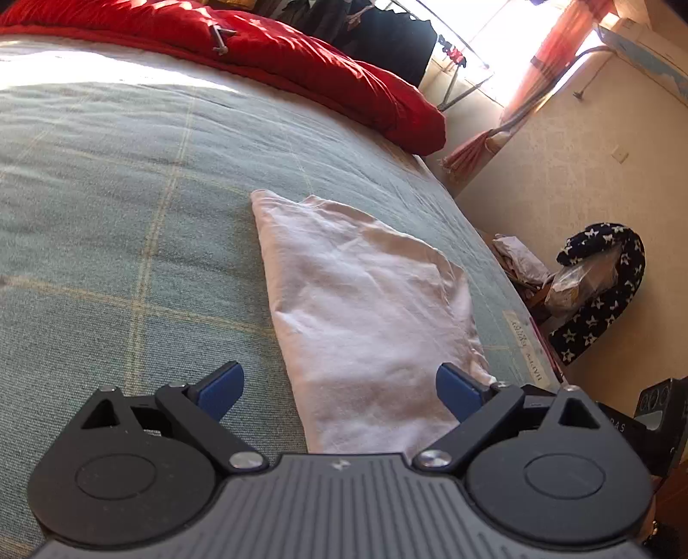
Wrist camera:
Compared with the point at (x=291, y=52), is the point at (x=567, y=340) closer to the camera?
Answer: No
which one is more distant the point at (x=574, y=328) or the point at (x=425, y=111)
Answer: point at (x=574, y=328)
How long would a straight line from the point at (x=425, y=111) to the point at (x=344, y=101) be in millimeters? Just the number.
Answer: 285
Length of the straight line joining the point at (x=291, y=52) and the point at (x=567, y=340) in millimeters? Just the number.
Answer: 1345
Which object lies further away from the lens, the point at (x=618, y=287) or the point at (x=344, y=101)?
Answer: point at (x=618, y=287)
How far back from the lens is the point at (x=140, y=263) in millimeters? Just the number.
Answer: 177
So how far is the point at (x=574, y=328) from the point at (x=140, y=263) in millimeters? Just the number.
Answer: 1353
